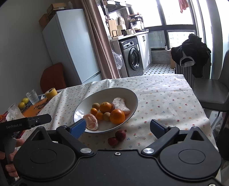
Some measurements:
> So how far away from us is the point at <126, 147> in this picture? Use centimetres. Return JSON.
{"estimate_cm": 22.2}
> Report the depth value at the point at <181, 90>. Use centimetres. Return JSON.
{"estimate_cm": 33.4}
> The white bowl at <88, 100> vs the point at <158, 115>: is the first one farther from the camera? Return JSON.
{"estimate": true}
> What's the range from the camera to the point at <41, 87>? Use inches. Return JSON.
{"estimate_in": 45.5}
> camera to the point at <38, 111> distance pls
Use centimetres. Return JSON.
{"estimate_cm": 50.2}
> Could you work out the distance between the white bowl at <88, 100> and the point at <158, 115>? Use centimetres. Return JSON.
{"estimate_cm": 24.6}
